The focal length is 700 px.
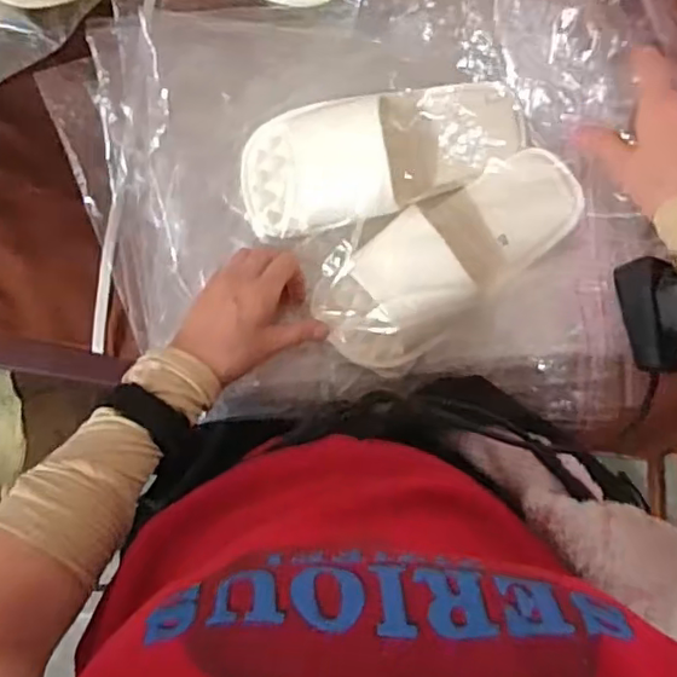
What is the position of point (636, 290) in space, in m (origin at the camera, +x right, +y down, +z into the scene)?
(0.184, -0.030, 0.435)

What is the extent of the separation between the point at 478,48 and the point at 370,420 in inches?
12.27

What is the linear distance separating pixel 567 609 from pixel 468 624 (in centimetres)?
4.2

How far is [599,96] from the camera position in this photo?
0.545m

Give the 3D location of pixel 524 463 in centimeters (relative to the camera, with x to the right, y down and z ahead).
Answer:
(12.5, 8.4, 47.5)

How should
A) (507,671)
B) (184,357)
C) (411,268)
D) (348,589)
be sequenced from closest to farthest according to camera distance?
1. (507,671)
2. (348,589)
3. (184,357)
4. (411,268)

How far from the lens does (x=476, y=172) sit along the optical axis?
1.903 ft

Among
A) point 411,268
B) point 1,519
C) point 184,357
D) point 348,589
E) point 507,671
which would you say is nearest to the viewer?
point 507,671

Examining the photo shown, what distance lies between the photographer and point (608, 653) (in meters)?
0.267

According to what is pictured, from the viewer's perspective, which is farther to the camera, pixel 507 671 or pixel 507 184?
pixel 507 184

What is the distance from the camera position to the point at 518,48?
56.9 cm

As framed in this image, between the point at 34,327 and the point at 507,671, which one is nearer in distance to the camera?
the point at 507,671

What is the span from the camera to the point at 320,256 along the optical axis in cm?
57.5

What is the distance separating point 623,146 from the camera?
458 mm

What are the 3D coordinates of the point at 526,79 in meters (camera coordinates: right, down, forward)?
(0.154, -0.212, 0.576)

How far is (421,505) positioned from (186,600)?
14.8 centimetres

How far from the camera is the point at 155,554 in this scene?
0.394m

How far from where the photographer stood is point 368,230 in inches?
22.17

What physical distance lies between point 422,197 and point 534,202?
9.1 cm

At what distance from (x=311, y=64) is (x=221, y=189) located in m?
0.123

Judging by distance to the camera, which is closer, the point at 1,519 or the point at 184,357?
the point at 1,519

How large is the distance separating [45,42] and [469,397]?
40.4 cm

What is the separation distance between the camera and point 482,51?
22.41 inches
